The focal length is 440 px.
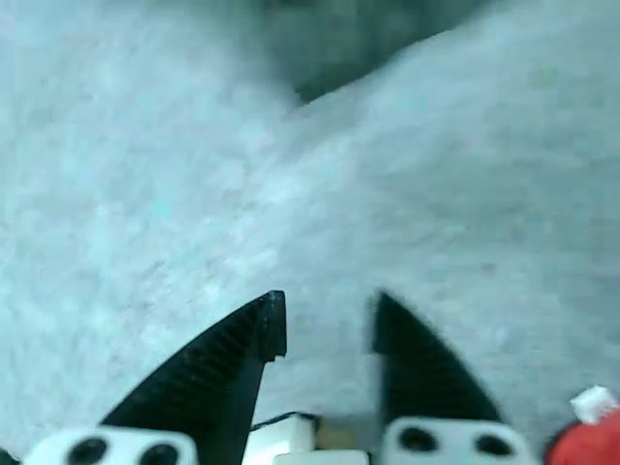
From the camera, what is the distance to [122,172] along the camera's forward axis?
160 millimetres

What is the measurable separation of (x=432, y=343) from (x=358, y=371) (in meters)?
0.086

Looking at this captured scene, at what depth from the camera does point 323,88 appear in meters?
0.148

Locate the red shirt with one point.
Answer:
[581, 450]

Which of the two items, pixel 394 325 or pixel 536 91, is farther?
pixel 536 91

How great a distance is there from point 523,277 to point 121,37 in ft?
0.560

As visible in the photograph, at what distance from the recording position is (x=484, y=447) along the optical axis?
7.4 centimetres

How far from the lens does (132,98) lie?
15.0 cm

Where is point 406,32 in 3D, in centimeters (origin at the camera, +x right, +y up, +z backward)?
(3.4, 6.3, -14.1)

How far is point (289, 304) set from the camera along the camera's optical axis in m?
0.177

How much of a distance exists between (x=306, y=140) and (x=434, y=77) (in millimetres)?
47

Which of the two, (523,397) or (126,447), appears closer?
(126,447)

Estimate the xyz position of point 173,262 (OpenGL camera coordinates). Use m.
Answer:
(-0.049, -0.013, -0.173)

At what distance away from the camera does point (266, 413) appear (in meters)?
0.193

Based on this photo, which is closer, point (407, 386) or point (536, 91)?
point (407, 386)

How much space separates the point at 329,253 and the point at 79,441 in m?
0.112

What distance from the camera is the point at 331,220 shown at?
16.6cm

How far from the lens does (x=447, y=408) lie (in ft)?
0.275
